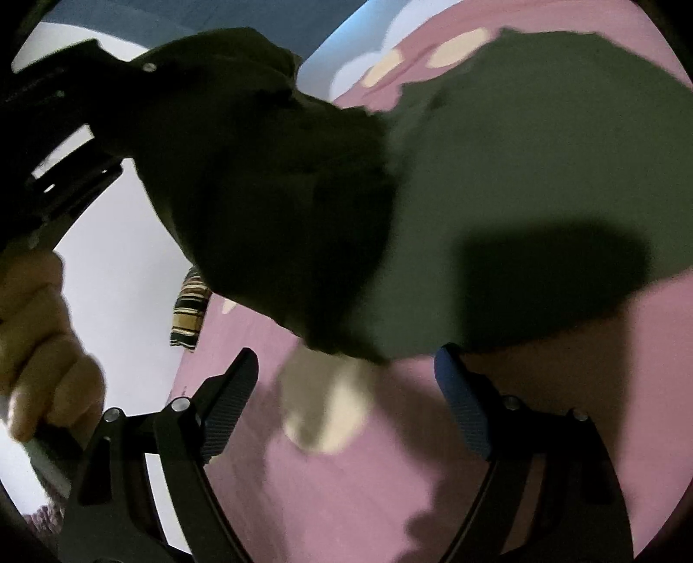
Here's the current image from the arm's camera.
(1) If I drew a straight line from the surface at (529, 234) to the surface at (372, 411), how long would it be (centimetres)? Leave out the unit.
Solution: 13.3
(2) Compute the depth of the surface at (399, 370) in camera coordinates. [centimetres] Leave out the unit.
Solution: 15.1
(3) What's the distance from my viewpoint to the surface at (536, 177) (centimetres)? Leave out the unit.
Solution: 10.3
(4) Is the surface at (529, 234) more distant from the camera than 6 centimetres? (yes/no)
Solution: yes
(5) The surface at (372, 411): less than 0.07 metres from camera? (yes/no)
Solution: no
